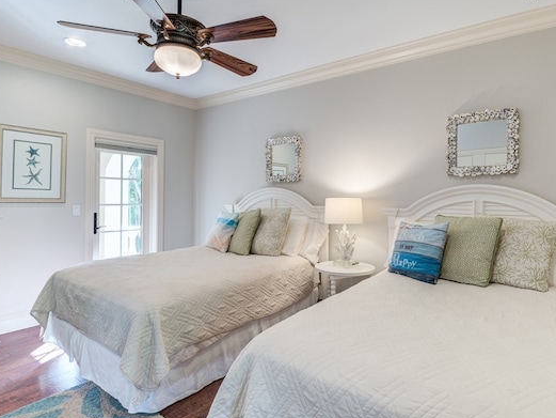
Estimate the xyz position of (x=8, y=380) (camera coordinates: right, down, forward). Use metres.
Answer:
(-1.92, 1.22, 2.47)

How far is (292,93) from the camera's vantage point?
3749mm

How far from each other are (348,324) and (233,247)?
2.03m

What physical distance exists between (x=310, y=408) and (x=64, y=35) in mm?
3367

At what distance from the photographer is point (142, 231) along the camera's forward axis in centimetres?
440

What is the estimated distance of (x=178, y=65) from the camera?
201 centimetres

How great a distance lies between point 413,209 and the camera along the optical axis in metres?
2.83

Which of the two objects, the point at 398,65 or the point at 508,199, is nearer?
the point at 508,199

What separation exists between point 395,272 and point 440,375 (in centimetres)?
134

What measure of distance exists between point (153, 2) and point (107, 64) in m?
2.15

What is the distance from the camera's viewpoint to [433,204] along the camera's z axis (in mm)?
2734

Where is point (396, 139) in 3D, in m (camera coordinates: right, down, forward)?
(1.11, -0.65, 3.02)

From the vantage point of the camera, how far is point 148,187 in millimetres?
4412

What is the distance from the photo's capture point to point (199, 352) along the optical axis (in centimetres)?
225

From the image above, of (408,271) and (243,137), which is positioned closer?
(408,271)

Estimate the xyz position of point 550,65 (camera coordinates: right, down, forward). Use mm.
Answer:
(1997, -1049, 2307)

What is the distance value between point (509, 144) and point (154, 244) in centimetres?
402

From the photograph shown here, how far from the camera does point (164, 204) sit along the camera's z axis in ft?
14.7

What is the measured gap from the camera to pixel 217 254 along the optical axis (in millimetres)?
3189

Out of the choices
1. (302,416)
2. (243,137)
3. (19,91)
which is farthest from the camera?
(243,137)

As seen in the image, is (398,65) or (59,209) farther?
(59,209)

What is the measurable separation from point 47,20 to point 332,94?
2530 millimetres

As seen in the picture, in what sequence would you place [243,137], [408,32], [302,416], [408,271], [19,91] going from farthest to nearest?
[243,137], [19,91], [408,32], [408,271], [302,416]
